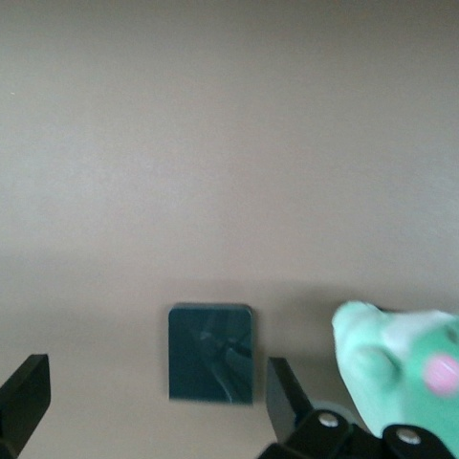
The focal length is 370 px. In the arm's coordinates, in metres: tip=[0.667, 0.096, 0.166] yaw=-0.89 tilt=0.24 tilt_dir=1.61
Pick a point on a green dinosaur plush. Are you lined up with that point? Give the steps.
Green dinosaur plush: pixel (414, 368)
Spot straight below the gripper: (207, 303)
Error right in the picture ≈ 0.116 m
Error up in the picture ≈ -0.008 m
Picture right, in the arm's axes = (cos(yaw), sin(yaw)) = (cos(-0.89), sin(-0.89)) = (0.629, -0.777)
Picture up, in the arm's axes = (-sin(yaw), cos(yaw)) = (0.777, 0.629)
Move = error right × picture right + error up × picture up = 0.116 × (0.629, -0.777) + (-0.008) × (0.777, 0.629) = (0.067, -0.095) m
New position = tip + move = (0.667, 0.096) + (0.067, -0.095) = (0.734, 0.001) m
Length of the move = √(0.067² + (-0.095)²) = 0.116 m
Lined up (within 0.02 m)? 0.116 ≥ 0.02, so no
